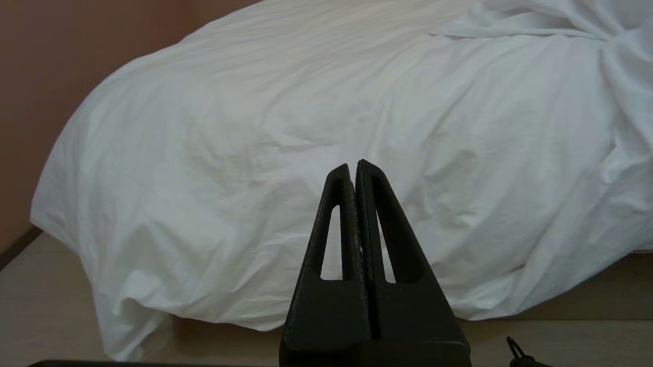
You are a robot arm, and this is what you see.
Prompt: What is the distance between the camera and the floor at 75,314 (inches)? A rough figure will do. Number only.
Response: 38

